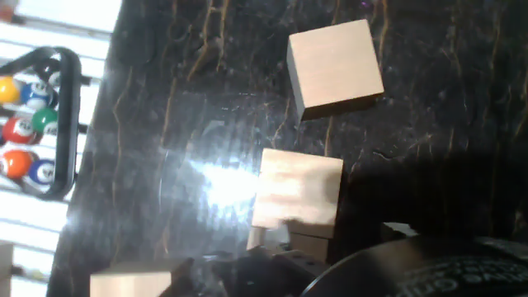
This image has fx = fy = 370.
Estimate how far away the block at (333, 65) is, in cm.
29.8
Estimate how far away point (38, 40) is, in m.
0.329
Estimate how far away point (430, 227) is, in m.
0.330
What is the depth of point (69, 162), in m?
0.331
